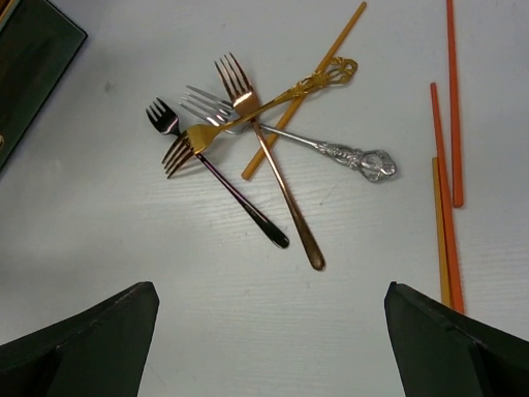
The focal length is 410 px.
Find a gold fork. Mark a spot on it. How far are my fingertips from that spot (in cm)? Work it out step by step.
Where the fingertips would meet: at (268, 292), depth ~ 14.9 cm
Gold fork: at (196, 138), depth ~ 36.2 cm
Forward = object depth - fingertip depth = 36.2 - 14.9 = 21.3 cm
Right of the fingertips ~ -6.3 cm
Down from the fingertips ~ -10.7 cm
Straight-line distance = sqrt(forward**2 + right**2 + down**2) = sqrt(21.3**2 + (-6.3)**2 + (-10.7)**2) = 24.7 cm
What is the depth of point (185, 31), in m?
0.42
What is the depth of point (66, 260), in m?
0.41
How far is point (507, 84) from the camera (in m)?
0.31
